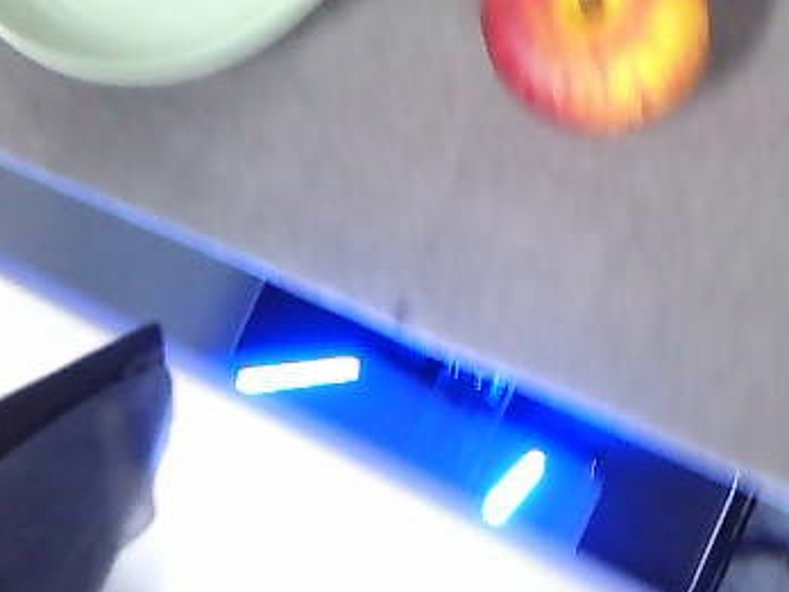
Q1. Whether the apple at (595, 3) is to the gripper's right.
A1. Yep

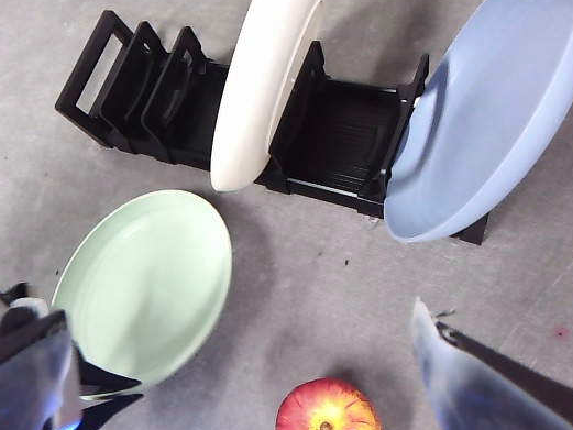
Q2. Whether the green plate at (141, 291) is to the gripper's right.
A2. Nope

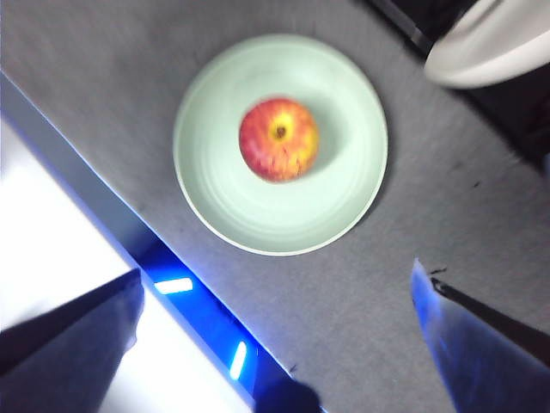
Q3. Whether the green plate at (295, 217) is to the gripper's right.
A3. Yep

